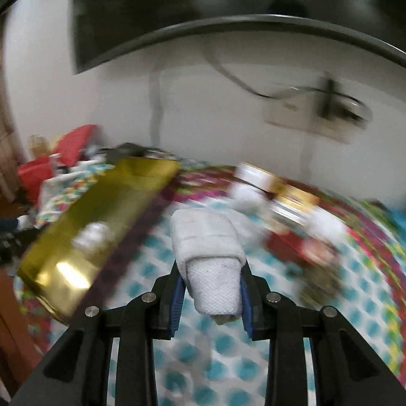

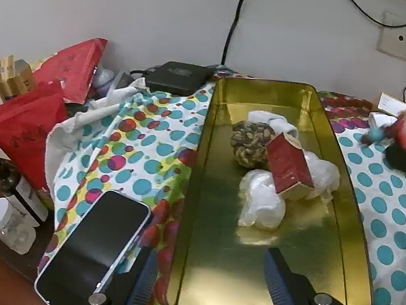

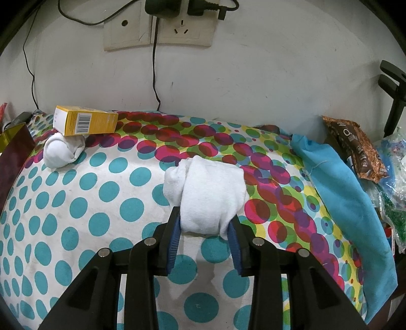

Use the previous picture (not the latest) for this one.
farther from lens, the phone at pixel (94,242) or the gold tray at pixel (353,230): phone
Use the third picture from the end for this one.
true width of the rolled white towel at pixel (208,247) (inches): 1.5
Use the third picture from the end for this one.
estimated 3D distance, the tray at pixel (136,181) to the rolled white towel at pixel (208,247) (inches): 16.1
